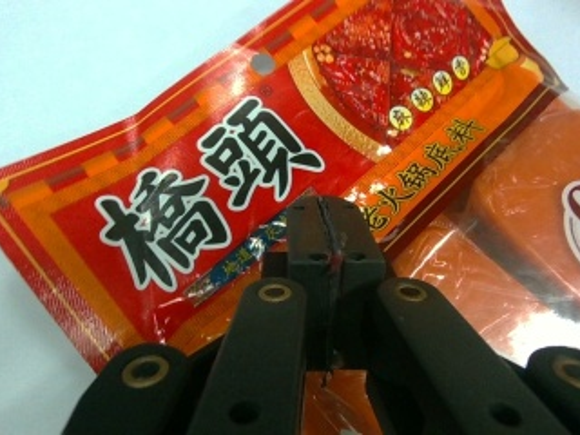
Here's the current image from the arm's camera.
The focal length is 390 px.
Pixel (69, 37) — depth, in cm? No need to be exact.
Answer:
~15 centimetres
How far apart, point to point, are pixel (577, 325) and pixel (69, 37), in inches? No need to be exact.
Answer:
~8 inches
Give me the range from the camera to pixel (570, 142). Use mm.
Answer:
~119 millimetres
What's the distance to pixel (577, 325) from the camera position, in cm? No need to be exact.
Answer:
~10 centimetres
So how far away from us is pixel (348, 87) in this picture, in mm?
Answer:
~112 millimetres
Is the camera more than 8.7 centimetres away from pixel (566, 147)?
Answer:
yes
